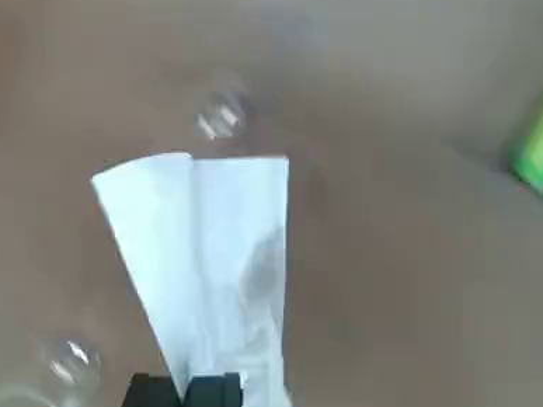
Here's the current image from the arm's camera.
Q: What distance separates pixel (524, 313) from the camera?
A: About 462 millimeters.
Q: I need to know if pixel (63, 223) is closer than 300 millimeters to the camera.
A: No.
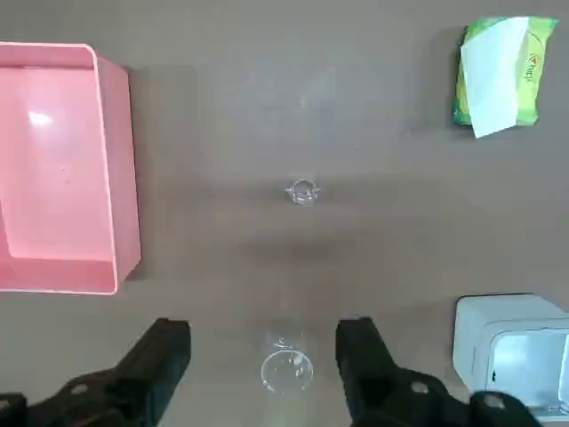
Q: What distance separates the waste liquid container @ (116, 169) from the camera?
A: About 465 millimeters.
Q: I need to know if the tissue pack @ (500, 76) is closer than 300 millimeters to the camera.
A: No.
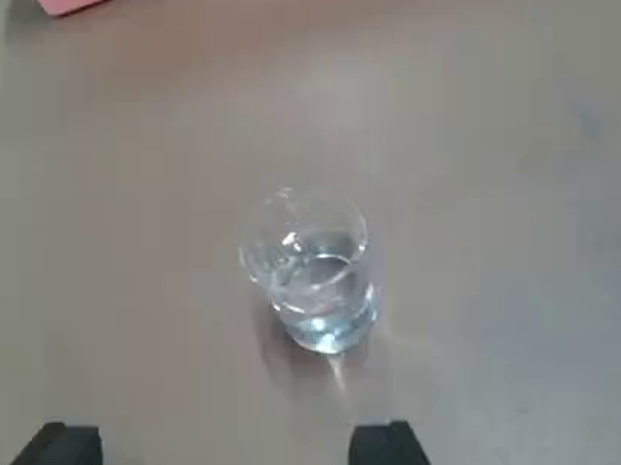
Q: What distance separates the little colourless liquid @ (318, 290) from the camera?
A: About 204 millimeters.
Q: I need to know if pixel (493, 26) is closer than 600 millimeters to the camera.
A: Yes.
